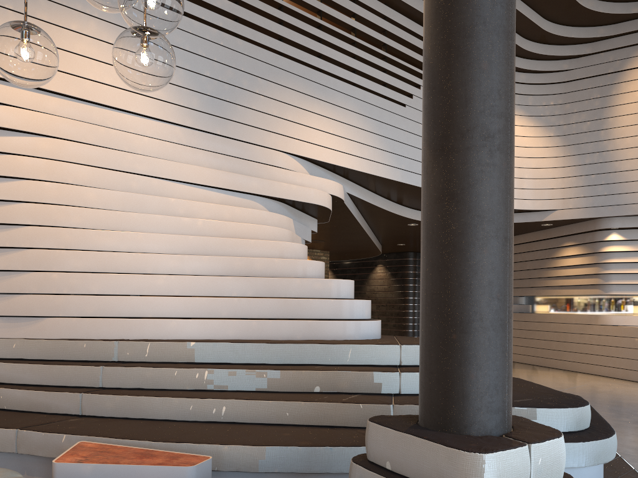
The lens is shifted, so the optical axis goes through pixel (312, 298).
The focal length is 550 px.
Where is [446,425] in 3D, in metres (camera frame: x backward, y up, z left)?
(-2.15, -0.50, -0.52)

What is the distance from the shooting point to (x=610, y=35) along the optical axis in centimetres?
881

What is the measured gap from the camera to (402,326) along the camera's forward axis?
15.2 m

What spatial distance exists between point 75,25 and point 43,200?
149 cm

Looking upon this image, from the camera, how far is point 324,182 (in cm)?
646

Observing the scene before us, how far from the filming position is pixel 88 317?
4.62m

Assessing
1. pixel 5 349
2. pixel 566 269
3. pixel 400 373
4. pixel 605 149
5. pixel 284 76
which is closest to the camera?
pixel 400 373

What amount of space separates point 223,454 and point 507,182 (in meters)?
2.19

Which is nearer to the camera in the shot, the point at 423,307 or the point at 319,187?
the point at 423,307

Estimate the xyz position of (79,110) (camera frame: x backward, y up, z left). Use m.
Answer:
(-4.55, 1.56, 1.93)

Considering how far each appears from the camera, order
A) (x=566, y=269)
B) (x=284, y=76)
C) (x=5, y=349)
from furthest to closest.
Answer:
(x=566, y=269)
(x=284, y=76)
(x=5, y=349)

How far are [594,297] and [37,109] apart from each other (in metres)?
9.69

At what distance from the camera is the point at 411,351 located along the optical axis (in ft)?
13.9

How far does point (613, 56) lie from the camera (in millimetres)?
8890

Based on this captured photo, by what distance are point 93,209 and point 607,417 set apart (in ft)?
18.6

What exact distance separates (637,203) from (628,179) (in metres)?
0.41

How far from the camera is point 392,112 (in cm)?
730

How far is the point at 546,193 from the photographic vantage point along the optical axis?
30.8 feet

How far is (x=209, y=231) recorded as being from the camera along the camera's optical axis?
5.06 meters

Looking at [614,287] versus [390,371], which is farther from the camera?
[614,287]

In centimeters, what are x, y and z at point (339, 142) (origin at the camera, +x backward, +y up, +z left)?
(-662, 189, -33)

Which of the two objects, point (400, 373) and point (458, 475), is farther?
point (400, 373)

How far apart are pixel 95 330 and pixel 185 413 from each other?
114cm
